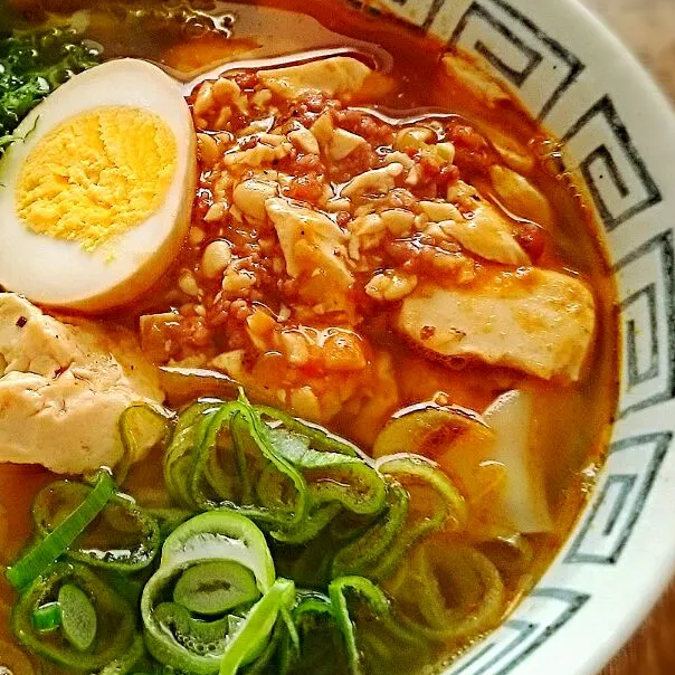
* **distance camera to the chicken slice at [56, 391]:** 312 millimetres
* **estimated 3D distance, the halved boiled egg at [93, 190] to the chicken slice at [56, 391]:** 46 millimetres
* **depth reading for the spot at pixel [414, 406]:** 323 millimetres
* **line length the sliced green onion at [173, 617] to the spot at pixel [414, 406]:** 66 millimetres
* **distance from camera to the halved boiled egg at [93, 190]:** 333 millimetres
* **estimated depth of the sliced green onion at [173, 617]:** 297 millimetres
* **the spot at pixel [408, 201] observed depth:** 332 millimetres
